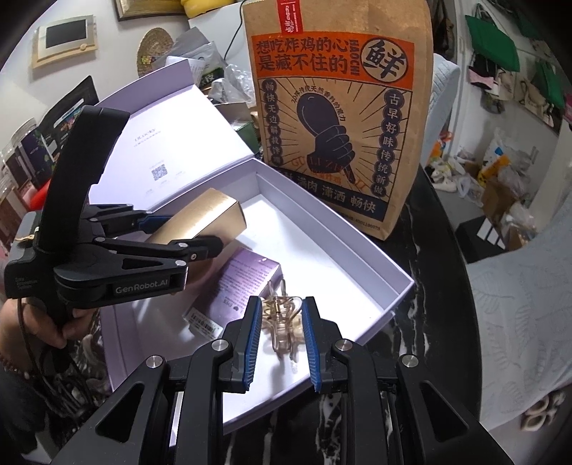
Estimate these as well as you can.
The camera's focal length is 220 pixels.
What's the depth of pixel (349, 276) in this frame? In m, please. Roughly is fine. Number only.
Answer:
0.19
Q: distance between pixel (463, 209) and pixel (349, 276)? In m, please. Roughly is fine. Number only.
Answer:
1.56
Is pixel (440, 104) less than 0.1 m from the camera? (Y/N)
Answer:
N
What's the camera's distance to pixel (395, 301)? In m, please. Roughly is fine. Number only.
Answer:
0.12
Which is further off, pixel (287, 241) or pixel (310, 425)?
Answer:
pixel (287, 241)
